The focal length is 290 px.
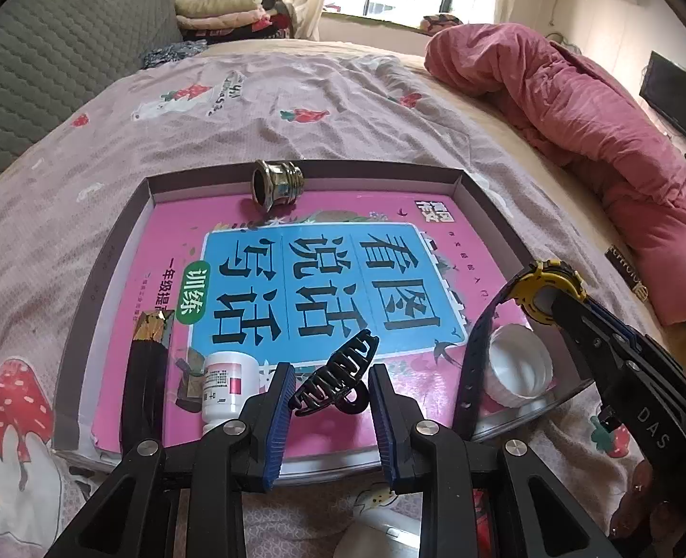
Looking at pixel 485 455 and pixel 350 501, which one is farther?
pixel 350 501

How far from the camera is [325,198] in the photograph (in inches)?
9.75

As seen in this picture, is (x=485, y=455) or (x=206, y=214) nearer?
(x=485, y=455)

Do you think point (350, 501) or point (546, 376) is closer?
point (350, 501)

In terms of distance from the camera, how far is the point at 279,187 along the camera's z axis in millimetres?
205

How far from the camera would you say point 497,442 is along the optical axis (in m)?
0.136

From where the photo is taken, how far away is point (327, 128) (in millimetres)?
355

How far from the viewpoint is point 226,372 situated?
0.115 m

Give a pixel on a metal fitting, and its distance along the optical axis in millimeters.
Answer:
(275,187), 202 millimeters

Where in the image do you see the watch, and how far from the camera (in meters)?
[547,284], 0.139 meters

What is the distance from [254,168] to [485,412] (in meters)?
0.243

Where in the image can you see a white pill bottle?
(227,388)

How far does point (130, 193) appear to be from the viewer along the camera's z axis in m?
0.231

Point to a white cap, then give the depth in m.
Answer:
(520, 373), 0.151 m

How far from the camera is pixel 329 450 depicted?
0.123 metres

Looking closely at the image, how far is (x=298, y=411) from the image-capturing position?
0.344 feet

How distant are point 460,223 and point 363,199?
0.296 feet

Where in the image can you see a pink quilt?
[577,125]

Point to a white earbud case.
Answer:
[387, 550]

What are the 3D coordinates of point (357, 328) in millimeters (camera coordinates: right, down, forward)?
(8, 29, 168)

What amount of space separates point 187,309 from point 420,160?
0.992 ft

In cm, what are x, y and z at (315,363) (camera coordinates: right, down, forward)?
(-1.4, 4.5, 15.1)

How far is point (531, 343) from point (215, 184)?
269 mm
